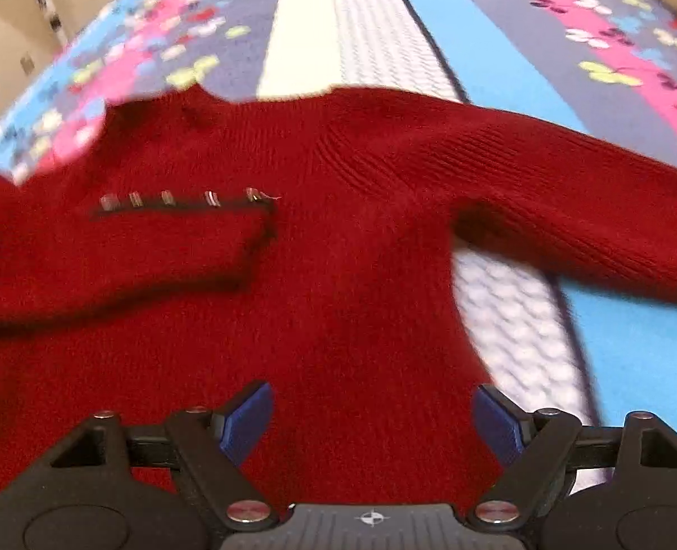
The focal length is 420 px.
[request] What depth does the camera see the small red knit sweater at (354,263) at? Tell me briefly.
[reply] 22.2 centimeters from the camera.
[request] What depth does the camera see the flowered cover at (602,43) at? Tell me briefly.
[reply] 43.3 centimeters from the camera.
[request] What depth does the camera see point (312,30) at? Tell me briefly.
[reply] 50.0 centimeters from the camera.
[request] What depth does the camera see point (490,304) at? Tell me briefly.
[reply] 22.7 centimeters from the camera.
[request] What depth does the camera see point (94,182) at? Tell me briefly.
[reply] 33.4 centimeters from the camera.
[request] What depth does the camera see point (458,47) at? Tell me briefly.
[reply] 42.5 centimeters from the camera.
